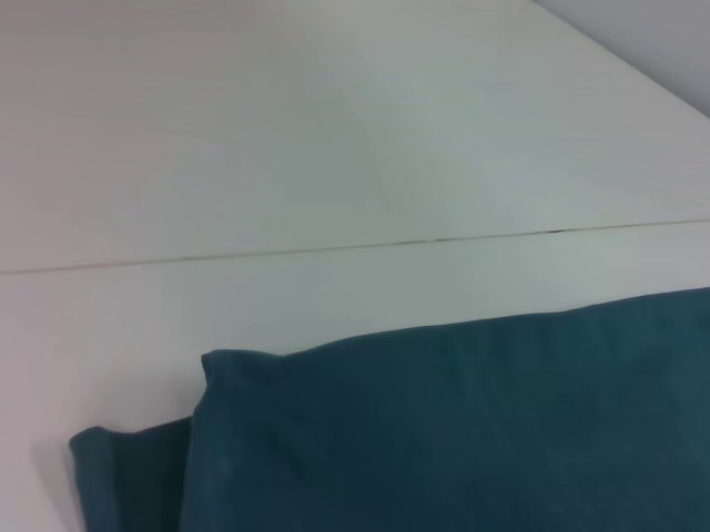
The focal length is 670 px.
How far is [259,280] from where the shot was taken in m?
0.369

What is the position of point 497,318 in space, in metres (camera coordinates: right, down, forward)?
(0.087, 0.028, 0.393)

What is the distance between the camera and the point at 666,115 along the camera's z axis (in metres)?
0.835

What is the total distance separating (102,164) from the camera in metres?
0.412

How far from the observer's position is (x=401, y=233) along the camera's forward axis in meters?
0.449

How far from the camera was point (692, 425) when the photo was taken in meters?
0.373

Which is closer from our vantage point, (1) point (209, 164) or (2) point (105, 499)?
(2) point (105, 499)

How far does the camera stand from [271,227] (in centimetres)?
41.1

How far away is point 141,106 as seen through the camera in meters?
0.481

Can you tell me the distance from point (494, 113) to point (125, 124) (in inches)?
14.58

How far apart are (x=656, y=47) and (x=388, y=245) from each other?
2.388 ft

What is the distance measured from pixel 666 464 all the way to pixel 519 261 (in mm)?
165

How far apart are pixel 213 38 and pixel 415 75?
8.12 inches

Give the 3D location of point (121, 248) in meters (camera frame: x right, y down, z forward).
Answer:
(-0.119, -0.011, 0.357)

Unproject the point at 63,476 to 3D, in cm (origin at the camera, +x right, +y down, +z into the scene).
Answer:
(-10.5, 7.6, 25.3)

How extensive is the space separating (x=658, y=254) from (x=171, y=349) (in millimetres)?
395

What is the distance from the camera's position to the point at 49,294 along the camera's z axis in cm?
31.9

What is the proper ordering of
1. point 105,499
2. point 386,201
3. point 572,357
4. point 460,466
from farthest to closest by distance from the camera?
point 386,201 > point 572,357 > point 460,466 > point 105,499

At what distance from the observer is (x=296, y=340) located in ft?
1.122

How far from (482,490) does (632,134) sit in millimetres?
568

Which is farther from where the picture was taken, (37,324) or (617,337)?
(617,337)

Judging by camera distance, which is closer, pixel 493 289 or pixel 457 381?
pixel 457 381

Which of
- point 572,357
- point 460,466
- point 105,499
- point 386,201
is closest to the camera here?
point 105,499
